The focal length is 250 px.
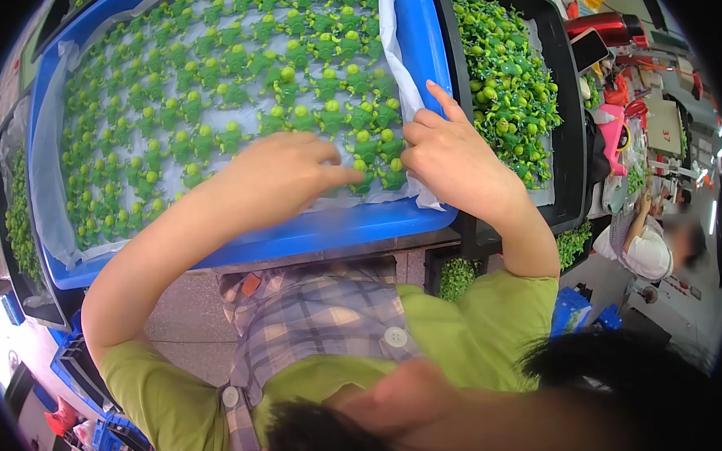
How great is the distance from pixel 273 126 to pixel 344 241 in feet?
0.495

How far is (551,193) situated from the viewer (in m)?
0.393

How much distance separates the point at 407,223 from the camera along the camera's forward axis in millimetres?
249

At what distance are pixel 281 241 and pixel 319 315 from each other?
0.092 meters

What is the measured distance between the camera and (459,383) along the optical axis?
191 millimetres

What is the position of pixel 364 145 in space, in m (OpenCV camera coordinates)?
(0.004, -0.093, 0.285)

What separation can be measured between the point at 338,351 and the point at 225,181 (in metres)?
0.165

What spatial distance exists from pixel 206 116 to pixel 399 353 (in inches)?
13.45

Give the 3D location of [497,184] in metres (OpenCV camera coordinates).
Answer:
(0.114, -0.035, 0.185)

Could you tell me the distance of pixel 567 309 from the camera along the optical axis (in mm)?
1422

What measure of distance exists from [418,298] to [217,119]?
1.104 ft

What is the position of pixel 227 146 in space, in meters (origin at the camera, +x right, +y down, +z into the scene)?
(-0.148, -0.089, 0.243)

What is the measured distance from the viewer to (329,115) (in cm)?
26.4

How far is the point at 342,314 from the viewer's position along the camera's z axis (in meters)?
0.255

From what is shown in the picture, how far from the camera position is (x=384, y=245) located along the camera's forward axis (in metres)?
0.356

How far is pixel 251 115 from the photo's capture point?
25.8 cm

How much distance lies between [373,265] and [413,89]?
0.982 feet

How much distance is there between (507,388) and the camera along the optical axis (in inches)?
6.56
